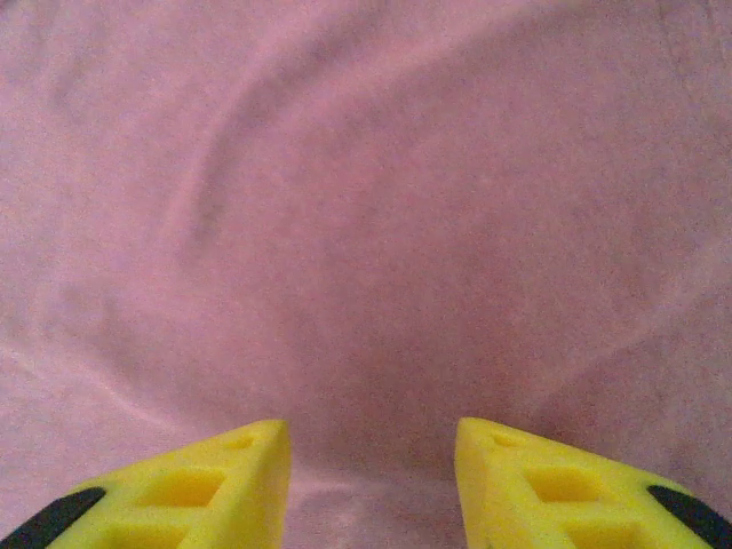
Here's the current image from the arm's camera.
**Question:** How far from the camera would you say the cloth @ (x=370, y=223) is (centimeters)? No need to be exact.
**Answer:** 10

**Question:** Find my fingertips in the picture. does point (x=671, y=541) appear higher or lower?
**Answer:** lower

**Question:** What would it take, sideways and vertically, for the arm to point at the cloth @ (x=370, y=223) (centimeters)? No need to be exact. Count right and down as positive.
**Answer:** [0, -4]

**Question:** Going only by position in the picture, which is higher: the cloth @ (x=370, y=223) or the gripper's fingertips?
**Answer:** the cloth @ (x=370, y=223)

